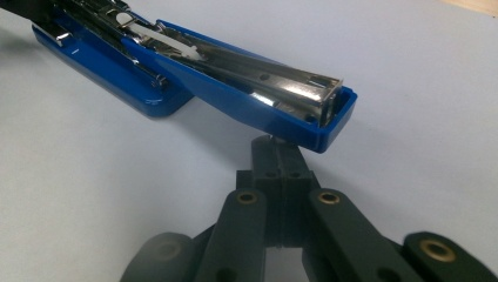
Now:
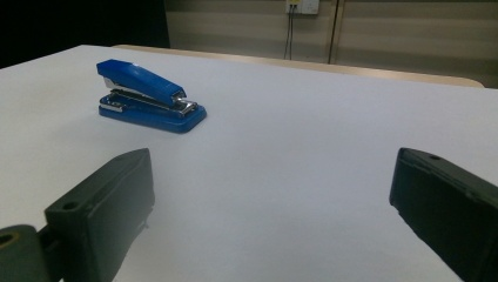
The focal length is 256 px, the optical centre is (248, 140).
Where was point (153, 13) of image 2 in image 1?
out of view
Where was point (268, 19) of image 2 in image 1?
out of view
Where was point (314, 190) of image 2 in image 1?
out of view
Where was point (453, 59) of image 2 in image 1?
out of view
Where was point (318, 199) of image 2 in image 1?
out of view
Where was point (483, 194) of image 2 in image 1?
on the gripper
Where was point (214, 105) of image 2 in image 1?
hidden
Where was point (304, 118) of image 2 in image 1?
[405, 127]
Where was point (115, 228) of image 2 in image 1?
on the gripper
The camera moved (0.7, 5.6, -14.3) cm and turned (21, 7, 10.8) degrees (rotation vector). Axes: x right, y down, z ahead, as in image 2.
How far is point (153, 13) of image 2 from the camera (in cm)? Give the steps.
Match in image 1: out of view, so can't triangulate
Depth: about 122.4 cm
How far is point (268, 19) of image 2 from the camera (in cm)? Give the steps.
Match in image 1: out of view, so can't triangulate
Depth: about 142.7 cm
